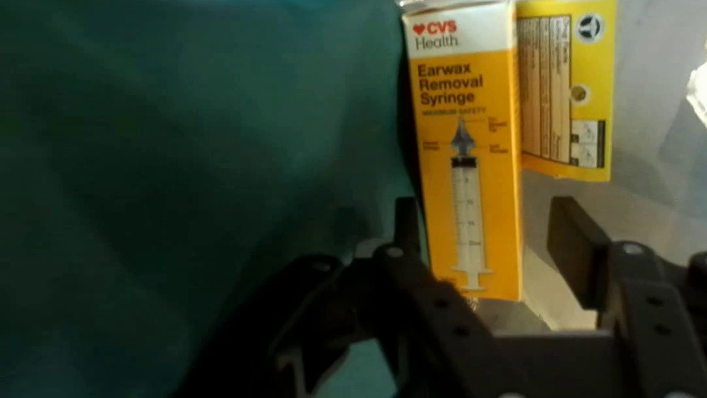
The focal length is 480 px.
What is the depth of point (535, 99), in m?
0.217
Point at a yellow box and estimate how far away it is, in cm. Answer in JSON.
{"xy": [459, 36], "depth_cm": 19.4}
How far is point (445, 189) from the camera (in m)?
0.217
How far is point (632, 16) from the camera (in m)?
0.351
